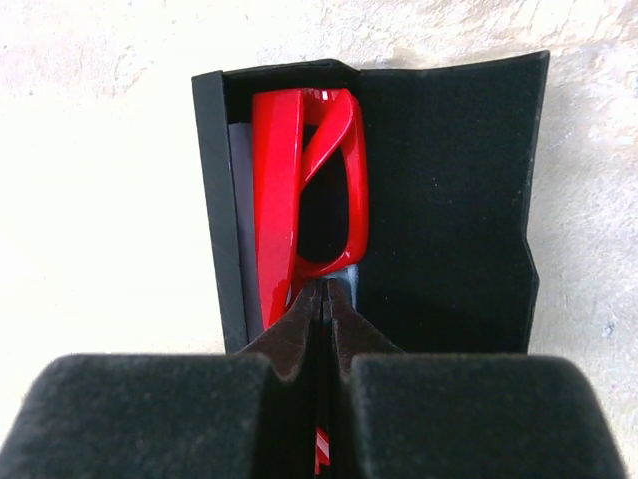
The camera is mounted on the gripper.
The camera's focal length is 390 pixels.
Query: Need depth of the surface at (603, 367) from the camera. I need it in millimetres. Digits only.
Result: 130
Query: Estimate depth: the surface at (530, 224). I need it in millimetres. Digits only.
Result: 127
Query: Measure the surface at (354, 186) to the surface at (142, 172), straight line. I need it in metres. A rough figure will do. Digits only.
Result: 0.10
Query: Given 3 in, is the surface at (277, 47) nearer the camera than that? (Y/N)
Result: N.
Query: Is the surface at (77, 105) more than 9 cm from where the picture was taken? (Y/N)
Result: Y.
